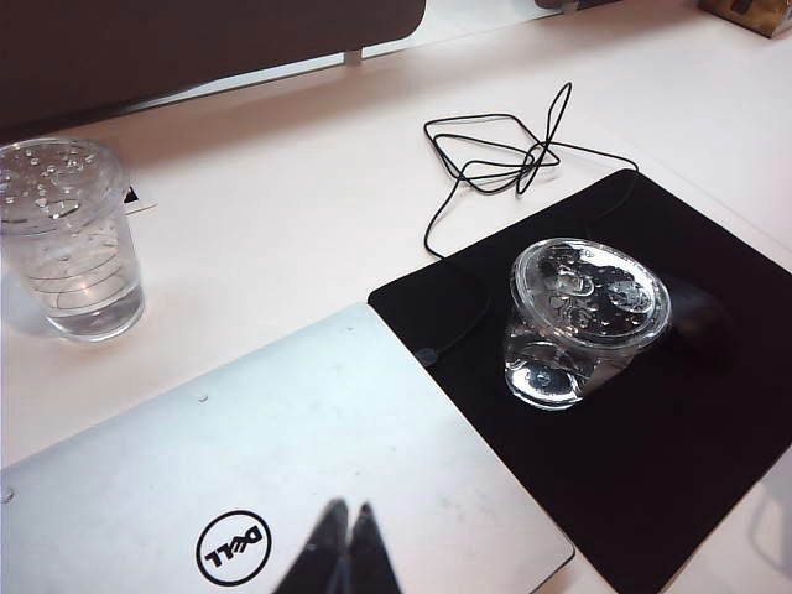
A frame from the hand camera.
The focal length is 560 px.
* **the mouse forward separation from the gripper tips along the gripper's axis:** 31.5 cm
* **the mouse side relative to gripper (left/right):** Right
